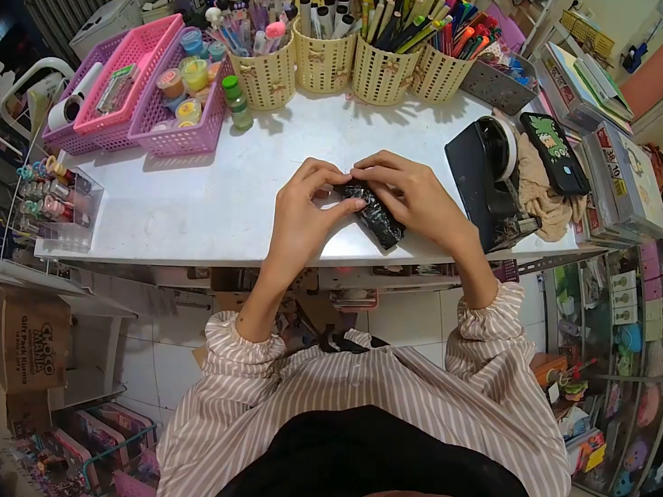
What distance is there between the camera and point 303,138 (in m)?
0.341

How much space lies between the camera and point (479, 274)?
0.897ft

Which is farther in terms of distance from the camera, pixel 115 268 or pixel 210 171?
pixel 115 268

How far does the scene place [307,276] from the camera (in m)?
0.644

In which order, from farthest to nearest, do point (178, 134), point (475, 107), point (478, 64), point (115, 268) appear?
point (115, 268) > point (475, 107) > point (478, 64) > point (178, 134)

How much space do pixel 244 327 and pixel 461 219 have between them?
0.264 m

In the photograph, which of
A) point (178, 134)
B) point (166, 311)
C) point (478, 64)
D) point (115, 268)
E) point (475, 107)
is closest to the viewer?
point (178, 134)

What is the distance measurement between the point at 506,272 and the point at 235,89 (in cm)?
90.5

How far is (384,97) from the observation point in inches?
13.51

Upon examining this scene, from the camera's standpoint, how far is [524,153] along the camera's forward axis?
0.313m

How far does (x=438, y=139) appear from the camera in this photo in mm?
349

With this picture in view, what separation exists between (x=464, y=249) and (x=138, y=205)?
0.408m

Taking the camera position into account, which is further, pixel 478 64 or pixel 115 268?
pixel 115 268

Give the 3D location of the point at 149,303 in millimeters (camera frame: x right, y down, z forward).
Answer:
(-569, 175, 719)

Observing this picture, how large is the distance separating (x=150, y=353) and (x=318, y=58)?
5.060 feet

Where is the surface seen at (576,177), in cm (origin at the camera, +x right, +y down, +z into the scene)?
(37.1, -10.4, 28.5)

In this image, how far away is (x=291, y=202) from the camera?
0.257 m

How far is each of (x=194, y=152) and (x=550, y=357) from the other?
6.916ft

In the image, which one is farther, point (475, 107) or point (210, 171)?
point (475, 107)

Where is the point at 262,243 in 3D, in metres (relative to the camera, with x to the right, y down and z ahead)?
(-0.078, -0.005, 0.307)

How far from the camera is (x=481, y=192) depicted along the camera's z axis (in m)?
0.290

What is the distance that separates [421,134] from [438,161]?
0.046 metres

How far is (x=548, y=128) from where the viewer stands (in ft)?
1.056
